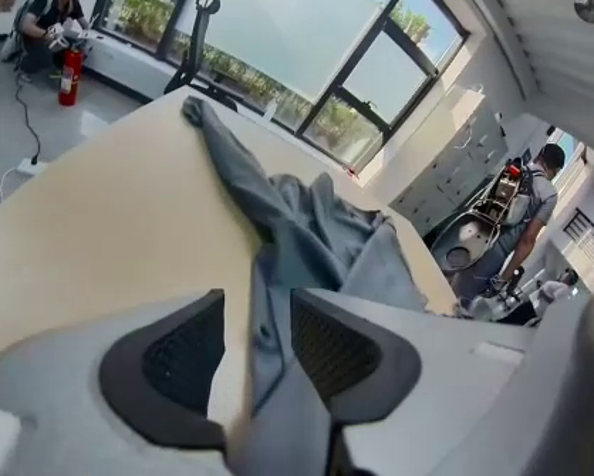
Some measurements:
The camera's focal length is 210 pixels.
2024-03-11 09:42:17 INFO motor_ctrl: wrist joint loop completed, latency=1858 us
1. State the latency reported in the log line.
The reported latency is 1858 us.
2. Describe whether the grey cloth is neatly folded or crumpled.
The grey cloth is crumpled and stretched out loosely.
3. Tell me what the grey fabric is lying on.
A pale tabletop
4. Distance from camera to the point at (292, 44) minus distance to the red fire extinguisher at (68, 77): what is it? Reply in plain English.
Something like 81.1 cm.
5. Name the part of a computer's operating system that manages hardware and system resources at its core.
The kernel
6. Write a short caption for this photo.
Robot gripper at a cloth on a table
